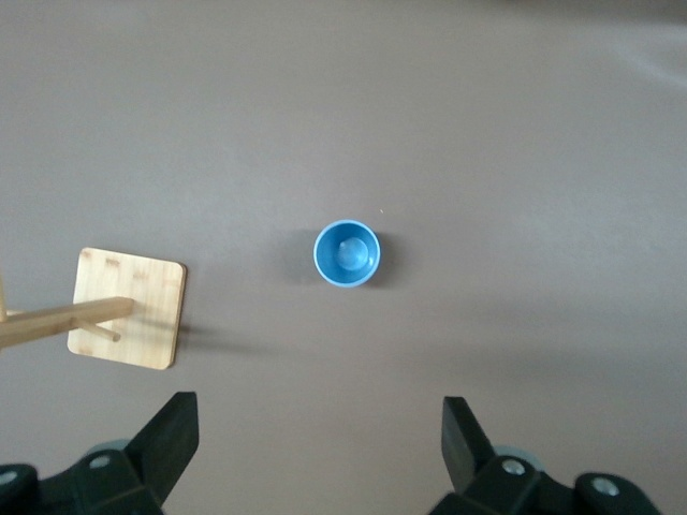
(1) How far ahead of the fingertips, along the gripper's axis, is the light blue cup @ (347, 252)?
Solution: 43.3 cm forward.
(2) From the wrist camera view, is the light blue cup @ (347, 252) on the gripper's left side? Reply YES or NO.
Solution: NO
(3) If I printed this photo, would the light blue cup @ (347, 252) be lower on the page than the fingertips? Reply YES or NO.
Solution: NO.
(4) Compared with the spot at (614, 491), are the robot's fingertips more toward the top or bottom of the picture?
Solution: Top.
